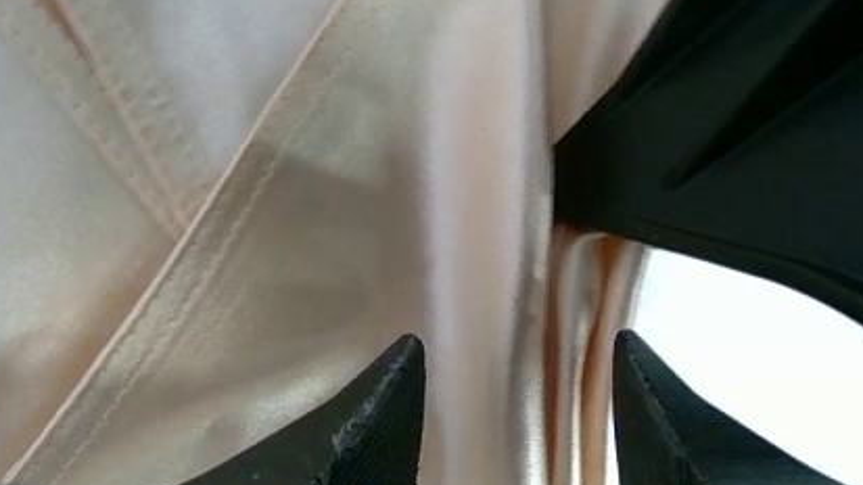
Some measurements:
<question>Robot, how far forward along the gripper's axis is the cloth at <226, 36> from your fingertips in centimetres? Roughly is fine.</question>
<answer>4 cm.</answer>
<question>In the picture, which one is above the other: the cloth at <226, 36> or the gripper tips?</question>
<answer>The cloth at <226, 36>.</answer>
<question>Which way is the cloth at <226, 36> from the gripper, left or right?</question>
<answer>Left.</answer>
